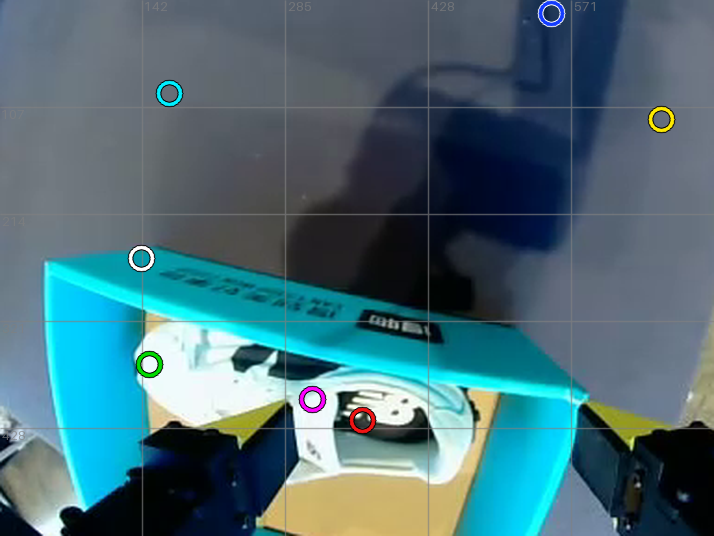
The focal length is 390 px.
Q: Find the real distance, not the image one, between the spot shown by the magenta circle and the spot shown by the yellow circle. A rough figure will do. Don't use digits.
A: Sixteen inches.
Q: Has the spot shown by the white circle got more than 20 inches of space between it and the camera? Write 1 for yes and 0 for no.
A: 0
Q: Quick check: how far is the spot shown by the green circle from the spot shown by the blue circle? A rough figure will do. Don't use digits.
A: Nineteen inches.
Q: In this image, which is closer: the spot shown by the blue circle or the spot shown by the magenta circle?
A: The spot shown by the magenta circle.
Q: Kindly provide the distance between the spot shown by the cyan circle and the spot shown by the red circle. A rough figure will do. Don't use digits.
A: Fourteen inches.
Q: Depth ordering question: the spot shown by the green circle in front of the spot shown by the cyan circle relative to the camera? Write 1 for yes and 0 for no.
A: 1
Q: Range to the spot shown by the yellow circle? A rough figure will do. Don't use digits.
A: Eleven inches.
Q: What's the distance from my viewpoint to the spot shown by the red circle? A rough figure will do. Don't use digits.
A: Eleven inches.
